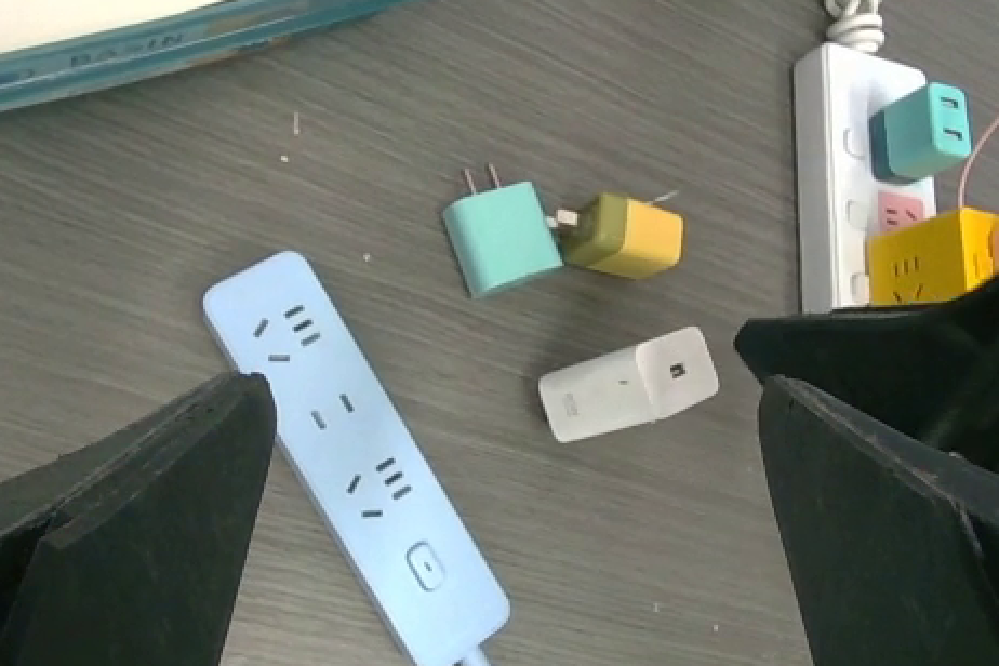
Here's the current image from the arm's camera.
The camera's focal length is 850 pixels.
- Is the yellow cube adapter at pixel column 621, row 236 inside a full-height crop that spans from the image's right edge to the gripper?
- Yes.
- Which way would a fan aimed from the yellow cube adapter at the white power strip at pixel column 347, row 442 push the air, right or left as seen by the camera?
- Left.
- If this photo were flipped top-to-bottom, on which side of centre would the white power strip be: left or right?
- Left.
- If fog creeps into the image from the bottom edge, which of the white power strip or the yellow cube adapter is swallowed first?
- The white power strip.
